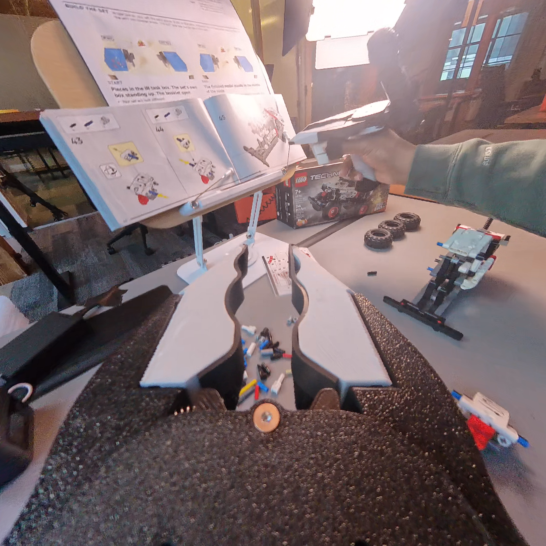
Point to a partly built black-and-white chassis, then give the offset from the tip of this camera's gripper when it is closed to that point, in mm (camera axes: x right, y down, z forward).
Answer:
(455, 272), offset (263, 13, 178)

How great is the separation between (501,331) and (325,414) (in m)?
0.38

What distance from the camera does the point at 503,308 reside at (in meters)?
0.33

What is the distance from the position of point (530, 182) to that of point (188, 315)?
0.39 meters

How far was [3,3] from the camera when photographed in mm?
2171

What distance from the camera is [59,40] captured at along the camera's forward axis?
9.65 inches

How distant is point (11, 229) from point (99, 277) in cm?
54.8

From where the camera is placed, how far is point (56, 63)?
0.797 feet

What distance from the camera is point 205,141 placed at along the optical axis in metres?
0.34

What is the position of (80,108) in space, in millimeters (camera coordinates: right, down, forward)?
(-214, -183, 254)

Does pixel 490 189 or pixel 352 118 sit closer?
pixel 490 189

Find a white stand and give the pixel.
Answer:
(206,266)

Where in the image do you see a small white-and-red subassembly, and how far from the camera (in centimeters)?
(487, 419), 20.0 centimeters

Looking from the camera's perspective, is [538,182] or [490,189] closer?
[538,182]

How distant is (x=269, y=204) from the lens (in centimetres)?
216.5

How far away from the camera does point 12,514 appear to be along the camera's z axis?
19.9cm

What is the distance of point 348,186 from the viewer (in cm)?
56.0

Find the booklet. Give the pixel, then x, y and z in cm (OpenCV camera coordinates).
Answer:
[165, 153], at (-14.1, -15.6, 30.1)

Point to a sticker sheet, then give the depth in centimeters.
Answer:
[279, 272], 43.9 centimeters

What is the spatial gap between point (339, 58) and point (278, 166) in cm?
35.8

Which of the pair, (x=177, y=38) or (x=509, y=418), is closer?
(x=509, y=418)

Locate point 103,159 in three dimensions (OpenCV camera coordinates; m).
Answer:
(-0.190, -0.127, 0.256)
